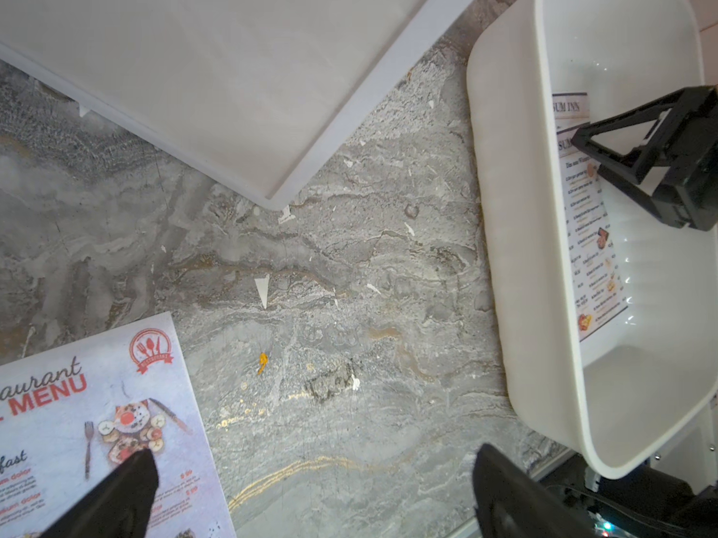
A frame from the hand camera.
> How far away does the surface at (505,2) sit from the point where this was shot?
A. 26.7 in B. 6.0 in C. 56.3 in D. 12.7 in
D
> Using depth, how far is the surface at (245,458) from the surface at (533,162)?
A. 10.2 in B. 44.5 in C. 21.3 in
A
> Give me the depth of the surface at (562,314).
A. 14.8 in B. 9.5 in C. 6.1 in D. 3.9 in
B
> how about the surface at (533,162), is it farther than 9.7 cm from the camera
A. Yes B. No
A
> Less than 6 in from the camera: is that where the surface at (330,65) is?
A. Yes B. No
A
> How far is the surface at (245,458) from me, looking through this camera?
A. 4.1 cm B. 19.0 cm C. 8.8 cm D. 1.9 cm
B
